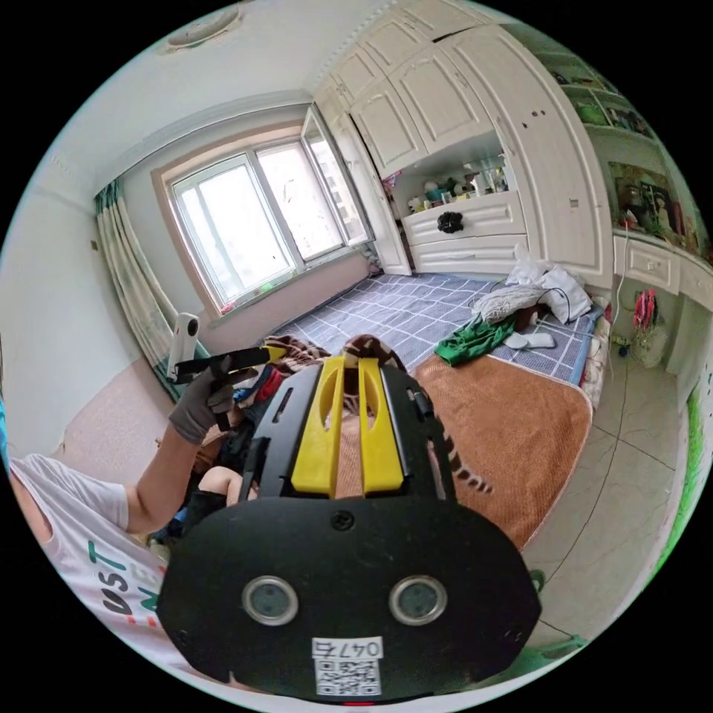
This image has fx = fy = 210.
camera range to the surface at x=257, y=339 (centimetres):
209
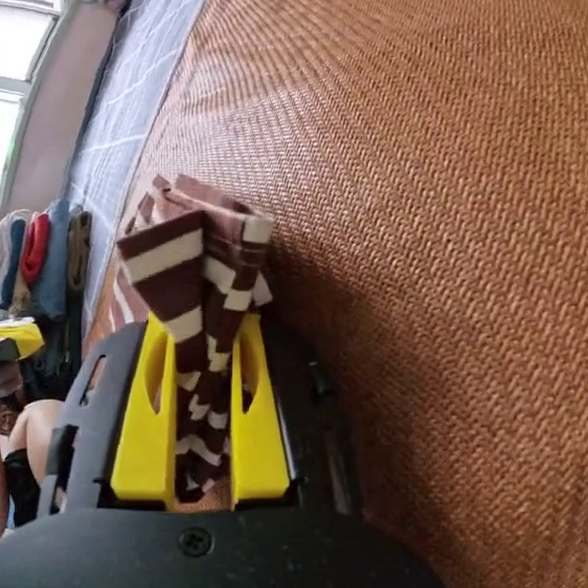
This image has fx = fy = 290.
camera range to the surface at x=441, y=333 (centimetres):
12
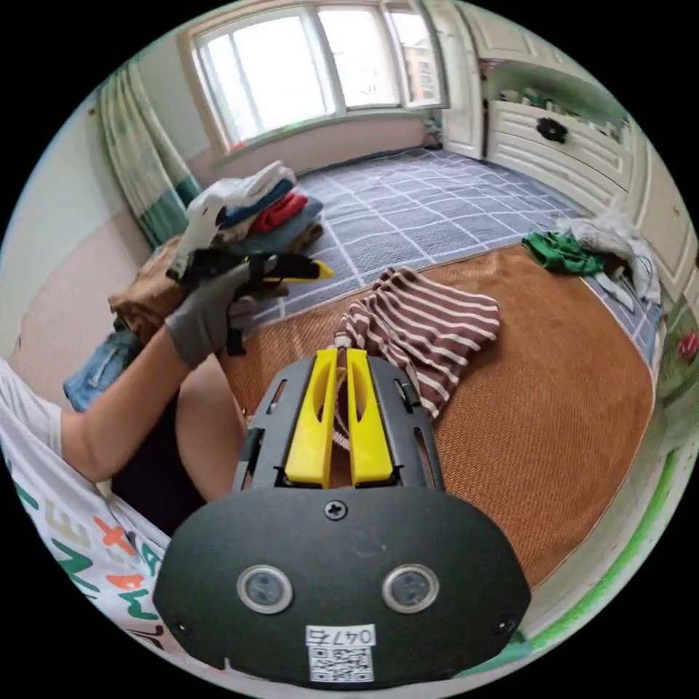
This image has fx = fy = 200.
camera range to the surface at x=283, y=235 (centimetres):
53
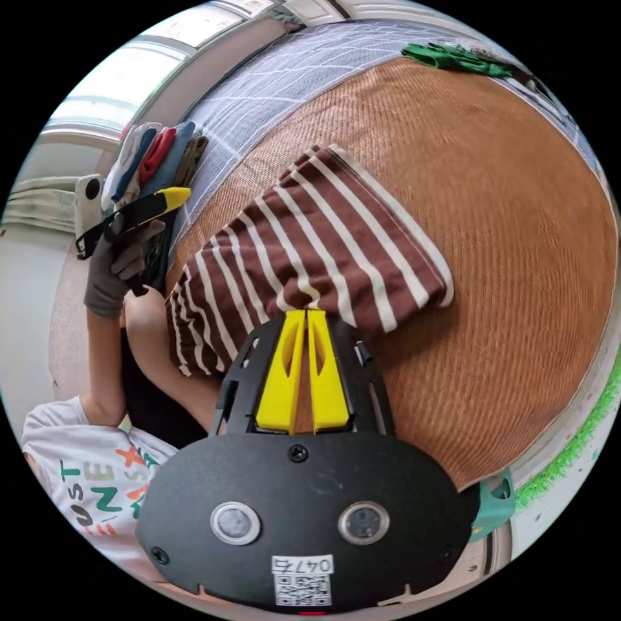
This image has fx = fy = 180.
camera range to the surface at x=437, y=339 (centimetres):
13
